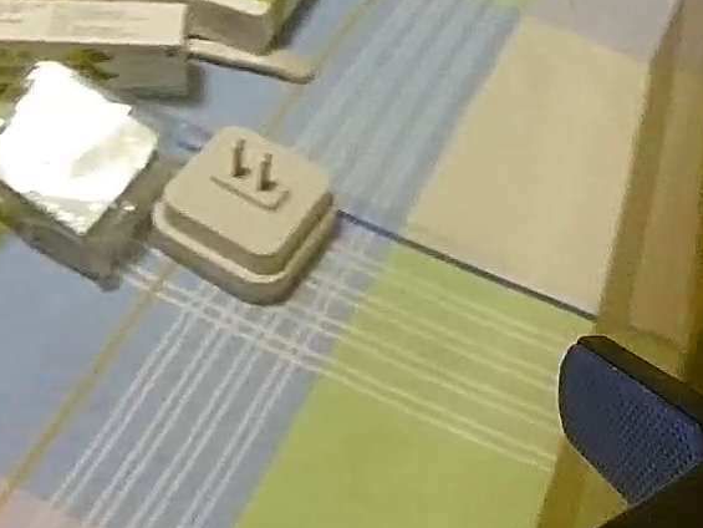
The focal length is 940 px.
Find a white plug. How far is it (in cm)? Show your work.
Pixel: (248, 211)
Opposite edges: (181, 170), (317, 256)
Span in the image = √((317 − 181)² + (256 − 170)²) = 161 px
Physical span ≈ 6.5 cm
Depth = focal length × physical span / span in the image = 940 × 6.5 / 161 = 38.0 cm
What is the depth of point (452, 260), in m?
0.39
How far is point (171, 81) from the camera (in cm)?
43.4
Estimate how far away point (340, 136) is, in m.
0.43
